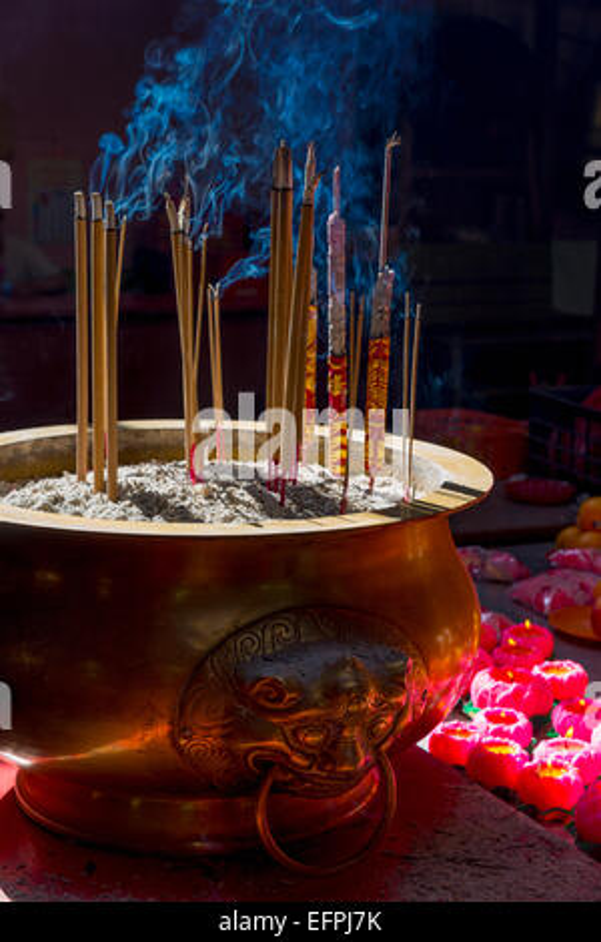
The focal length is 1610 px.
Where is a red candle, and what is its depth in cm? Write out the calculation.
Pixel: (511, 690)
Opposite edges: (471, 684), (551, 696)
Size in pixels = sqrt((551 - 471)^2 + (696 - 684)^2) = 81 px
Physical size ≈ 7.6 cm
Distance from the camera = focal length * physical size / size in pixels = 1610 * 7.6 / 81 = 151.1 cm
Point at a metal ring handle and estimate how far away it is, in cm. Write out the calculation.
Pixel: (341, 864)
Opposite edges: (263, 844), (395, 802)
Size in pixels = sqrt((395 - 263)^2 + (844 - 802)^2) = 139 px
Physical size ≈ 9.7 cm
Distance from the camera = focal length * physical size / size in pixels = 1610 * 9.7 / 139 = 112.4 cm
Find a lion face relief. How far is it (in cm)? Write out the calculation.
Pixel: (299, 702)
Opposite edges: (175, 740), (421, 664)
Size in pixels = sqrt((421 - 175)^2 + (740 - 664)^2) = 257 px
Physical size ≈ 17.4 cm
Distance from the camera = focal length * physical size / size in pixels = 1610 * 17.4 / 257 = 109.0 cm
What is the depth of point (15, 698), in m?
1.118
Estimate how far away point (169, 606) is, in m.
1.099
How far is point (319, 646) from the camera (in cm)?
109.0
